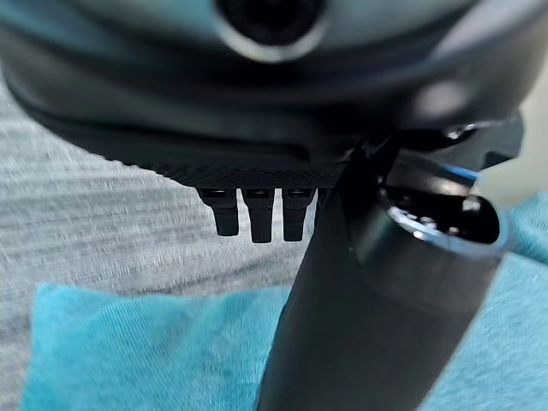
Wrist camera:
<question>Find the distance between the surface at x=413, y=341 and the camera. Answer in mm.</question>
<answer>77 mm</answer>
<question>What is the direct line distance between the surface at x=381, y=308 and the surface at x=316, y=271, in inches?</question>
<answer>0.9 in</answer>
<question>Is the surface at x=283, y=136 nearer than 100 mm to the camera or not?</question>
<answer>yes</answer>
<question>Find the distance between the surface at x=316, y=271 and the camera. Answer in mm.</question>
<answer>89 mm</answer>
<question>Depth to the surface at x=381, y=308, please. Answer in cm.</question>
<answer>7.6 cm</answer>
